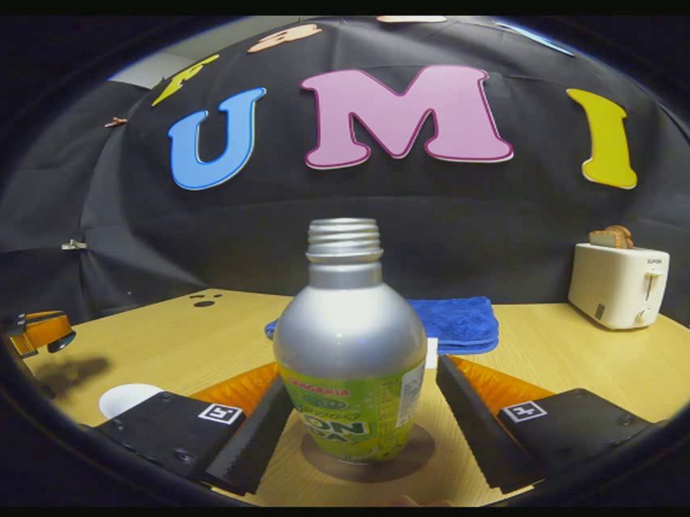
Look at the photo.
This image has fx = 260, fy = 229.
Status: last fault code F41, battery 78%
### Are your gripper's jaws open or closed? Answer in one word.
Open

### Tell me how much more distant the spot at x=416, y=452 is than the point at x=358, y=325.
1.7 in

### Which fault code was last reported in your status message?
F41

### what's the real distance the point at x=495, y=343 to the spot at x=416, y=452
7.8 in

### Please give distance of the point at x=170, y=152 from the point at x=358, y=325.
27.1 in

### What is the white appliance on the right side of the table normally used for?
Toasting bread

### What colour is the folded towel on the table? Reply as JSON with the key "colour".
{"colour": "blue"}

